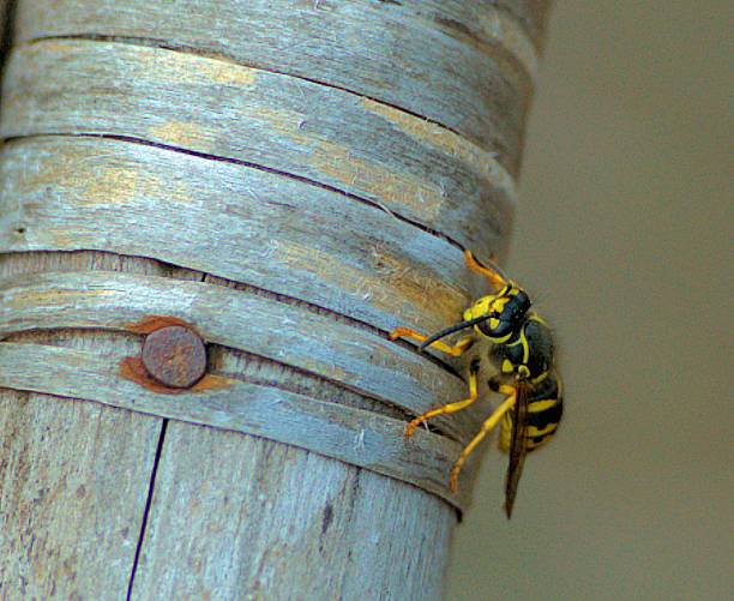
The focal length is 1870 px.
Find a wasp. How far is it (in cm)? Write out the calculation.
Pixel: (510, 371)
Opposite edges: (469, 251), (510, 515)
Apparent size = sqrt((510 - 469)^2 + (515 - 251)^2) = 267 px
Actual size: about 2.4 cm
Distance = focal length * actual size / apparent size = 1870 * 2.4 / 267 = 16.8 cm
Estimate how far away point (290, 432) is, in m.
0.124
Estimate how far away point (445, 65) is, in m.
0.132
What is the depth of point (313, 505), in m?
0.124
